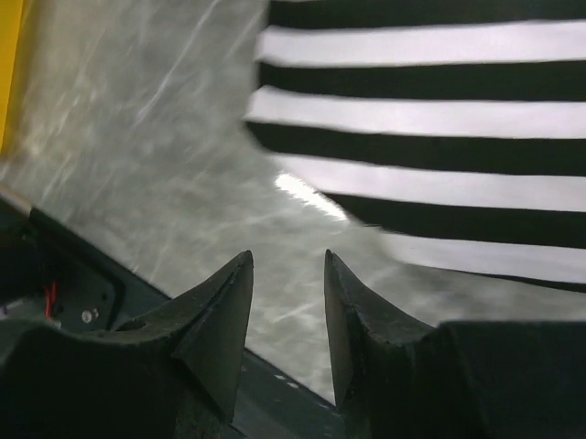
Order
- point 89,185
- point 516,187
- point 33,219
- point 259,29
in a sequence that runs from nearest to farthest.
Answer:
point 516,187
point 259,29
point 89,185
point 33,219

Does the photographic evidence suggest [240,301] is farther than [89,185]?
No

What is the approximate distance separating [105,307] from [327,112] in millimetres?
247

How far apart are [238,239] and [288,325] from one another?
7.2 cm

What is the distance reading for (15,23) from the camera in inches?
11.34

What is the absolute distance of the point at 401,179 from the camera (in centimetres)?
21.4

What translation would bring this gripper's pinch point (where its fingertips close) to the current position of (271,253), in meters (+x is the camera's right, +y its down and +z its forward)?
(-0.015, 0.007, 0.105)

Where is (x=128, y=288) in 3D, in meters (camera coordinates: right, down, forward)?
(-0.146, 0.060, 0.305)

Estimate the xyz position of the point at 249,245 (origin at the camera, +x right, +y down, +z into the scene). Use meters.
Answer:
(-0.036, 0.020, 0.259)

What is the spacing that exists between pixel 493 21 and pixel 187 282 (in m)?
0.263

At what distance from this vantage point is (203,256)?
0.898 ft

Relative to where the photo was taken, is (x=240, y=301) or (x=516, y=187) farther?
(x=516, y=187)

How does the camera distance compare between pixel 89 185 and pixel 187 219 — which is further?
pixel 89 185

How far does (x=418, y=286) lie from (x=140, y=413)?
195 millimetres

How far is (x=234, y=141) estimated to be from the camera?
9.76 inches

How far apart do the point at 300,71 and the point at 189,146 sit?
0.320 ft

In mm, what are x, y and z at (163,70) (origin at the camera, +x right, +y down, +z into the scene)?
(-98, -106, 257)

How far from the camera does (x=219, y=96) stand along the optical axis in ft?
0.806

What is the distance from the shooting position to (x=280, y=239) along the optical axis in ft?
0.818

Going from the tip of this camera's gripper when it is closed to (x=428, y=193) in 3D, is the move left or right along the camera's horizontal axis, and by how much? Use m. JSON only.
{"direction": "right", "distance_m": 0.081}

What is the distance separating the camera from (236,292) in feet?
0.379

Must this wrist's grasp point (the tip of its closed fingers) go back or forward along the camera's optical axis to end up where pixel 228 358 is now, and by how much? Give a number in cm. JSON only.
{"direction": "back", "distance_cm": 4.5}

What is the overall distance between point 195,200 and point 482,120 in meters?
0.196

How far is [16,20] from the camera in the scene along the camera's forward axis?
0.287m

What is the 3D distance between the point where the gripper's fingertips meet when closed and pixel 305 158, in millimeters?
100

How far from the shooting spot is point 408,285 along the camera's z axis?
0.739ft

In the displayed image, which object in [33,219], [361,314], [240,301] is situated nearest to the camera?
[361,314]
